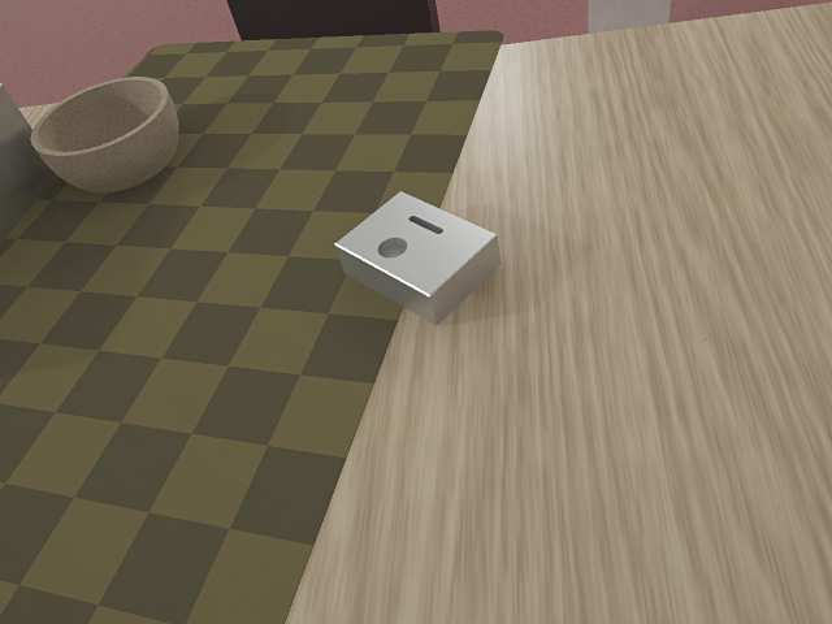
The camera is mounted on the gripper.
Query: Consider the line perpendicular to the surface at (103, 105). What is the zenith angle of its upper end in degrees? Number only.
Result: 83
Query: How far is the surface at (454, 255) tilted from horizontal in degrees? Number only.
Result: 0
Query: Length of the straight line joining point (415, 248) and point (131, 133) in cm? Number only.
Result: 21.4
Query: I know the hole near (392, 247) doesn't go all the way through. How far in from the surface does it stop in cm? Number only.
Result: 0.6
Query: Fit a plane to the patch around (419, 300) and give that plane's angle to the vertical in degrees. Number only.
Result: 0
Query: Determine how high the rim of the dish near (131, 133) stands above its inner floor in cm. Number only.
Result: 3.5
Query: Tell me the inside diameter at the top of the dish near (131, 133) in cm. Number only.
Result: 8.3
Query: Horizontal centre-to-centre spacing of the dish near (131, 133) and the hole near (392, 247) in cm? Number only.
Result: 24.6
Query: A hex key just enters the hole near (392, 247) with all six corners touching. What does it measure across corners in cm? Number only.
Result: 1.5
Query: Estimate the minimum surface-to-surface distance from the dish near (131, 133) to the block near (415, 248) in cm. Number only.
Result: 17.2
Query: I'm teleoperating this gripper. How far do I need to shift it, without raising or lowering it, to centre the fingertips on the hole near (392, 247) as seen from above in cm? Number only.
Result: 22.9
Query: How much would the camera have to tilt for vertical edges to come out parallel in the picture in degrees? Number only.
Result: 46
